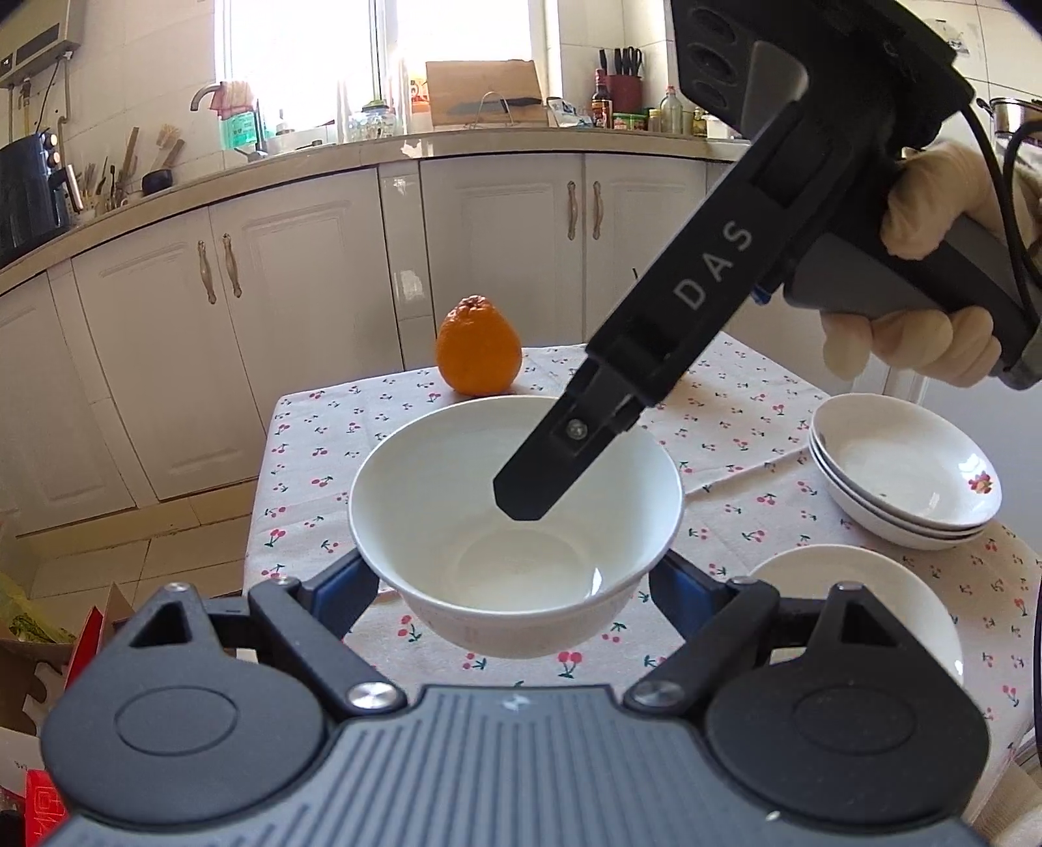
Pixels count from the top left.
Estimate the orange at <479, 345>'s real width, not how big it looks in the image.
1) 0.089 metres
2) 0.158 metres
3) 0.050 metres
1) 0.089 metres
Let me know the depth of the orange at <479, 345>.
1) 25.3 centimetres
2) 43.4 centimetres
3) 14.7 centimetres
2) 43.4 centimetres
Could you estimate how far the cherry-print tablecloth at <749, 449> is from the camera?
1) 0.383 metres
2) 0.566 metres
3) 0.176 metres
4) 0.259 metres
1) 0.383 metres
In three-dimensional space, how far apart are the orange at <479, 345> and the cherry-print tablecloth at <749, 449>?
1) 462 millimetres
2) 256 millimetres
2) 256 millimetres
